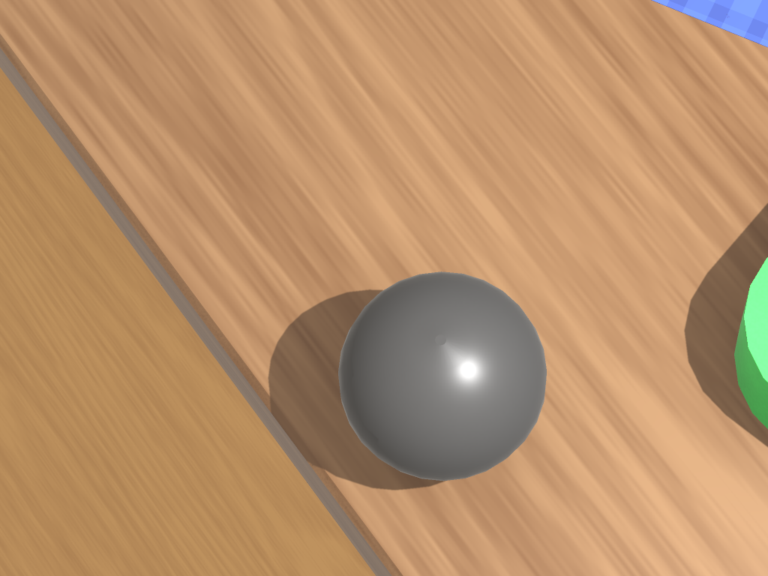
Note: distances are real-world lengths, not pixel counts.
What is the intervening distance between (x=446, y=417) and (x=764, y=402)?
84mm

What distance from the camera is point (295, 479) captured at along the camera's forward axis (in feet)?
4.371

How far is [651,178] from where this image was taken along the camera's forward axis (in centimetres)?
66.4

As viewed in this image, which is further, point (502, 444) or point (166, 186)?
point (166, 186)

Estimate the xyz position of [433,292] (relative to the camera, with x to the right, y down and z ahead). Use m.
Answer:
(0.012, 0.001, 0.604)

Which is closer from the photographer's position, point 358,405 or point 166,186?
point 358,405

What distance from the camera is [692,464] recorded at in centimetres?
63.5

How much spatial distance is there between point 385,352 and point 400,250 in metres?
0.065

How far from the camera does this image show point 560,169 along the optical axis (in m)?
0.665

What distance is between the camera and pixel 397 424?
59.9 centimetres

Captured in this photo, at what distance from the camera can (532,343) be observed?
1.997ft

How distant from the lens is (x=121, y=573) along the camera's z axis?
131.7 centimetres

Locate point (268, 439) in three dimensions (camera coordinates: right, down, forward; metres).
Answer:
(-0.060, 0.079, 1.341)

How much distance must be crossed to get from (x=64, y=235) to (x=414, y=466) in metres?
0.804

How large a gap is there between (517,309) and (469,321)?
1.8 centimetres

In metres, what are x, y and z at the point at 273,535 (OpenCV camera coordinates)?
(-0.057, 0.127, 1.322)

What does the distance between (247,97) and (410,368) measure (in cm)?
11.4

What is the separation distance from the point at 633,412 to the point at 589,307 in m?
0.030

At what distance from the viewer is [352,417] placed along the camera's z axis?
0.611 m

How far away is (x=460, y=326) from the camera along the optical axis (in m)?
0.598
